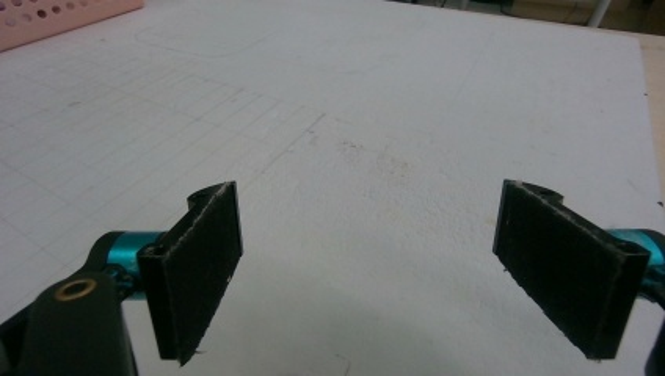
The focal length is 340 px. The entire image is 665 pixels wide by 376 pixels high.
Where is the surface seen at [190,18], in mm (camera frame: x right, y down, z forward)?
(-169, -206, 406)

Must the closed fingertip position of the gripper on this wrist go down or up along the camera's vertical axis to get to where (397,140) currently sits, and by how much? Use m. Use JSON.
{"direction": "up", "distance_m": 0.039}

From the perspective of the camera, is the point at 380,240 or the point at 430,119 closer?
the point at 380,240

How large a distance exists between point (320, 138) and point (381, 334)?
0.129 m

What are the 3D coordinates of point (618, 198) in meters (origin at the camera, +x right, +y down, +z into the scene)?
(0.150, 0.005, 0.176)

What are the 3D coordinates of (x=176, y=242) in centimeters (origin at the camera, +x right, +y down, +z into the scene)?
(-3.0, 1.0, 6.7)

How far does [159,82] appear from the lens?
0.936 feet

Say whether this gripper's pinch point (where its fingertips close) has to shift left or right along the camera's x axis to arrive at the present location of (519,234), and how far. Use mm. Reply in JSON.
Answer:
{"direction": "right", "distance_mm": 41}

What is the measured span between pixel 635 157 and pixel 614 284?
7.45 inches

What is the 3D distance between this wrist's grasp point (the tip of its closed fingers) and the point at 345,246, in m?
0.049

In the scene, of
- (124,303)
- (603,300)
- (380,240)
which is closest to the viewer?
(603,300)

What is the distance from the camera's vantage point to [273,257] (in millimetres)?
155

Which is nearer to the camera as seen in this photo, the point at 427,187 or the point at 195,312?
the point at 195,312

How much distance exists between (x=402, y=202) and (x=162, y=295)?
0.134 metres

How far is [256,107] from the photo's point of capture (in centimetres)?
25.0

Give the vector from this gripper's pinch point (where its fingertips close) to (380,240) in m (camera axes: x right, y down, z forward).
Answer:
(0.014, 0.016, 0.048)

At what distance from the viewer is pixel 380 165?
0.199 m

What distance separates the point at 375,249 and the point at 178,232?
10.2 cm

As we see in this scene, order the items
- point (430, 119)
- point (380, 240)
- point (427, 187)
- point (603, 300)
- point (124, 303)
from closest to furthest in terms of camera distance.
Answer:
point (603, 300) < point (124, 303) < point (380, 240) < point (427, 187) < point (430, 119)

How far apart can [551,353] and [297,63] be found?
0.894 feet

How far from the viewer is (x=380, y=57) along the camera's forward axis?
30.7cm

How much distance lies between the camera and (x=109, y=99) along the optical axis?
267 mm

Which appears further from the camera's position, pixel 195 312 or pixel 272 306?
pixel 272 306

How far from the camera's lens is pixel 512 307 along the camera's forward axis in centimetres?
13.4

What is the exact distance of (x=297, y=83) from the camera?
0.274 metres

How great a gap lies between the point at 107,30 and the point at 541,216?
0.470 metres

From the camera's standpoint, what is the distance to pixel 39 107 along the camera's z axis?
26.2cm
